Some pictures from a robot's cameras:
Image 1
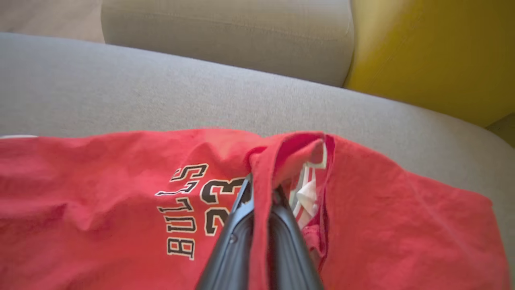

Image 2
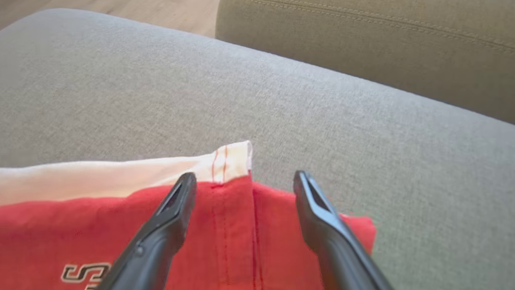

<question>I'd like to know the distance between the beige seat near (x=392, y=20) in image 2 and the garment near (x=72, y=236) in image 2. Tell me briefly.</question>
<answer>About 0.425 meters apart.</answer>
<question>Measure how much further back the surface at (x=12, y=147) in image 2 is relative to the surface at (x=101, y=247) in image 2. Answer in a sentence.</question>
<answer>I'd say 0.071 meters.</answer>
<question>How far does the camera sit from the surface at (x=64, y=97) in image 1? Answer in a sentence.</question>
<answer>It's 0.254 meters away.</answer>
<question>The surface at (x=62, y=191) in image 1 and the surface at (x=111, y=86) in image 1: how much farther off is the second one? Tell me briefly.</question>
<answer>Around 0.090 meters, I think.</answer>
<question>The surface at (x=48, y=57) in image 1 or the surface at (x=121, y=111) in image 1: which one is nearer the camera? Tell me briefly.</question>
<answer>The surface at (x=121, y=111) in image 1, it seems.</answer>
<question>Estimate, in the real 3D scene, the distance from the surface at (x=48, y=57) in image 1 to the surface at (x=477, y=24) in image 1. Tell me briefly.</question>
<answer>About 0.647 meters.</answer>
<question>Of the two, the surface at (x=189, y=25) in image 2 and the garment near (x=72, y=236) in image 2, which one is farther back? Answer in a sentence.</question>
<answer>The farther one is the surface at (x=189, y=25) in image 2.</answer>
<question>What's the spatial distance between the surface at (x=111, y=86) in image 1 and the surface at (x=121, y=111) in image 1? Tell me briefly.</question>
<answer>Somewhere around 0.056 meters.</answer>
